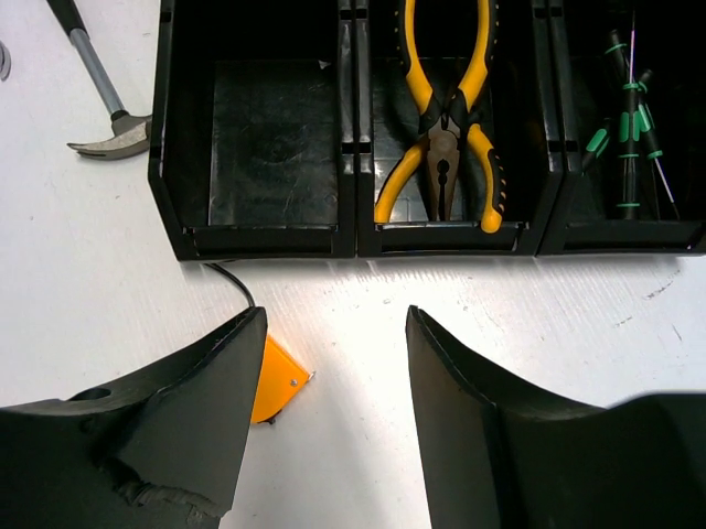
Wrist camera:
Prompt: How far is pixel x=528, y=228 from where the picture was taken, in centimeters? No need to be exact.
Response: It's roughly 27 cm from the lens.

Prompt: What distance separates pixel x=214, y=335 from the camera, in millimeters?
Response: I'd estimate 116 mm.

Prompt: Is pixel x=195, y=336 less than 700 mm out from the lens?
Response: yes

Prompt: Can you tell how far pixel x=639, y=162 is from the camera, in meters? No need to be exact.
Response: Looks like 0.31 m.

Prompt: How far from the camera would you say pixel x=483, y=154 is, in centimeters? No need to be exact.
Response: Close to 28 cm.

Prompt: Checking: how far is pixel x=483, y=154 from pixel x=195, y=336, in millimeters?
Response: Around 234 mm.

